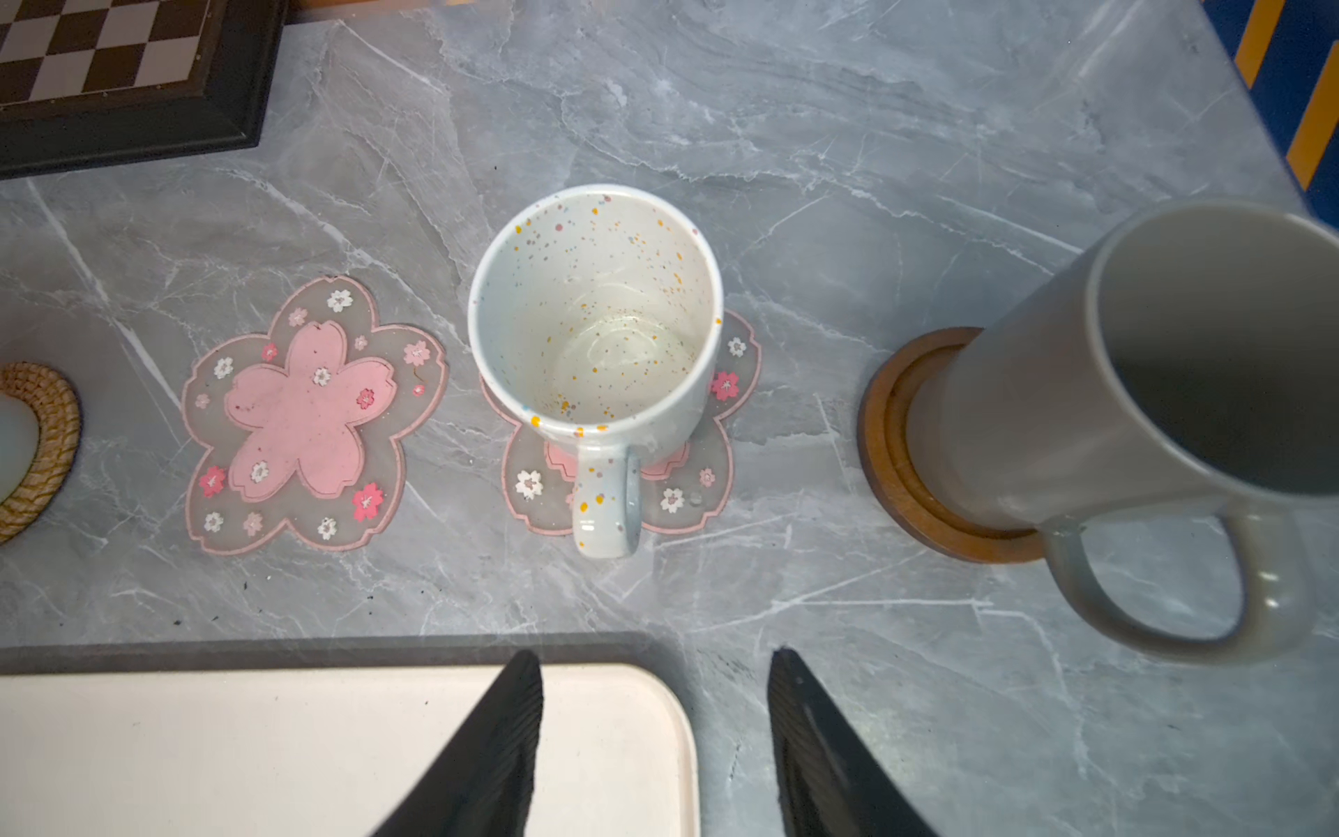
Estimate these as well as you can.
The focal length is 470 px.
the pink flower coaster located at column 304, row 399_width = 14.7cm
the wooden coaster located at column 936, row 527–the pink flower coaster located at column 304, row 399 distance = 33.8cm
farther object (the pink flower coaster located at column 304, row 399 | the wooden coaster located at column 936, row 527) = The pink flower coaster
